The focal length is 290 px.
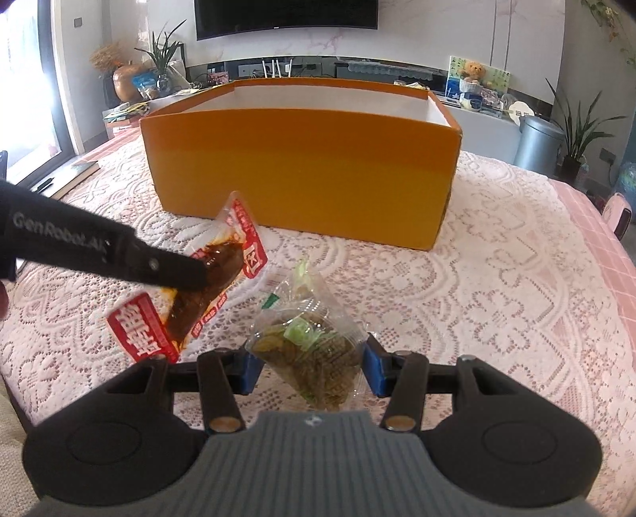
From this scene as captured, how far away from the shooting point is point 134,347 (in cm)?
13.2

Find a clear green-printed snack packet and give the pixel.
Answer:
(310, 341)

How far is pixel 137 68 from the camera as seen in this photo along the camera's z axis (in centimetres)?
161.2

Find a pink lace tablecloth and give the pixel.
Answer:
(496, 278)

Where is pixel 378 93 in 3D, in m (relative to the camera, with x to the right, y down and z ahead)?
(0.087, -0.238, 0.349)

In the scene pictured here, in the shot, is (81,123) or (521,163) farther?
(81,123)

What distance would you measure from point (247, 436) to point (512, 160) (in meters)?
1.843

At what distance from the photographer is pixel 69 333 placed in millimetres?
187

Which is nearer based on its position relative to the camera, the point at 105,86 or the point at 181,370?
the point at 181,370

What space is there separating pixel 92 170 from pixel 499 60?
78.82 inches

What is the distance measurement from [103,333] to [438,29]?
1955 mm

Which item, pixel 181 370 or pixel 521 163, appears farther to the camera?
pixel 521 163

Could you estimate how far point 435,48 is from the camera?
1.289 meters

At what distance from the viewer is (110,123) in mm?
1674

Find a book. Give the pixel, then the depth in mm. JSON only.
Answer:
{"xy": [80, 169], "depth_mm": 426}

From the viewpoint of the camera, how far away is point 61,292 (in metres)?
0.221

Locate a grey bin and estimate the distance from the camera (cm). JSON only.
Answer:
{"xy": [536, 139], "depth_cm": 107.8}

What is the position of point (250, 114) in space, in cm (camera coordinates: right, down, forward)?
(-5.1, -12.1, 21.0)

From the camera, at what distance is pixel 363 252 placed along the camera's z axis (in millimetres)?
260

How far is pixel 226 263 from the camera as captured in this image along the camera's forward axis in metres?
0.178

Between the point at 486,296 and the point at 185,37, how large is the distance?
2.412 meters
